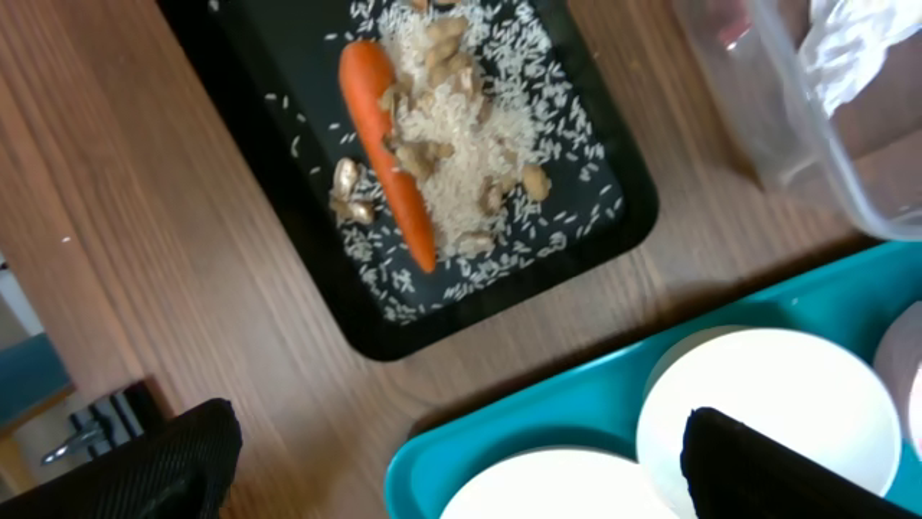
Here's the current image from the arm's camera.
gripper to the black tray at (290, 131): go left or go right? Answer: That's left.
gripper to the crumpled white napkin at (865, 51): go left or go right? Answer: Looks like right.
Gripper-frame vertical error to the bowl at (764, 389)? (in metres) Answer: The TCP, moving up or down in the gripper's own frame to center on the bowl at (764, 389), needs to go 0.089m down.
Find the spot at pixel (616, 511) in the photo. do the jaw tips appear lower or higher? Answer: The jaw tips are higher in the photo.
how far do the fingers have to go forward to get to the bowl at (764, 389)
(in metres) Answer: The bowl at (764, 389): 0.111m.
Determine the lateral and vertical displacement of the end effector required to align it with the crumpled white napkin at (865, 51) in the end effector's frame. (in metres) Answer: It's 0.190m right and 0.065m up in the gripper's frame.
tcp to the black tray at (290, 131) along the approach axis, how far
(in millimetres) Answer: Around 227mm to go.
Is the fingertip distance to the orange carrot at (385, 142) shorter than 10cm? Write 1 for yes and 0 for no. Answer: 0
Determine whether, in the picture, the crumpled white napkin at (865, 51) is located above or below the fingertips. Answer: The crumpled white napkin at (865, 51) appears above the fingertips in the picture.
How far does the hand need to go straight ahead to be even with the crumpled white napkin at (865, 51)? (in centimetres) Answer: Estimated 16.9cm.
